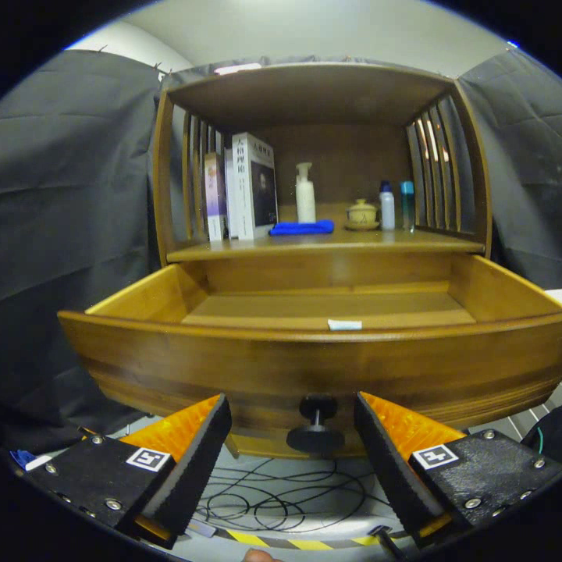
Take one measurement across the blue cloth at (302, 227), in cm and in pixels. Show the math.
Actual size ≈ 13.5 cm
Opposite edges: (271, 229), (333, 226)
Apparent size = √((333 - 271)² + (229 - 226)²) = 62 px
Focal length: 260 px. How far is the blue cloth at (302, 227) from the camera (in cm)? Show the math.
Distance = focal length × actual size / apparent size = 260 × 13.5 / 62 = 56.6 cm
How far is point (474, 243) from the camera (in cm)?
33.5
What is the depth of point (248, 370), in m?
0.16
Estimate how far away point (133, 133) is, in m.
0.75
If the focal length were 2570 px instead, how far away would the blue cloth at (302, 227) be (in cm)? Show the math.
Distance = focal length × actual size / apparent size = 2570 × 13.5 / 62 = 559.6 cm
